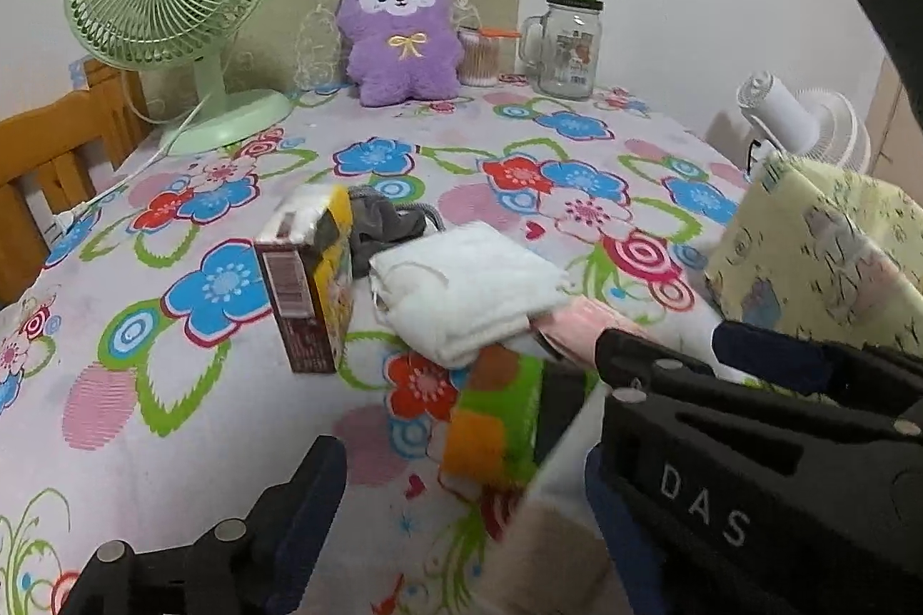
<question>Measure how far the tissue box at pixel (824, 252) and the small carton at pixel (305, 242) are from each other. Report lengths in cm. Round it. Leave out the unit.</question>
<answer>21</answer>
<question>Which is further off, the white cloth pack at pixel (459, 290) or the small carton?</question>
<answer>white cloth pack</answer>
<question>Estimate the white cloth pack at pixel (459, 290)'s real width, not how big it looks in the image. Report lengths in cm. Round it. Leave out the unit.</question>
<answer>7</answer>
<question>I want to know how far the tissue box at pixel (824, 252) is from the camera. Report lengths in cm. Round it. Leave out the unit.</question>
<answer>14</answer>
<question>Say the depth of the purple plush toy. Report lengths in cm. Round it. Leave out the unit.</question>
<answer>41</answer>
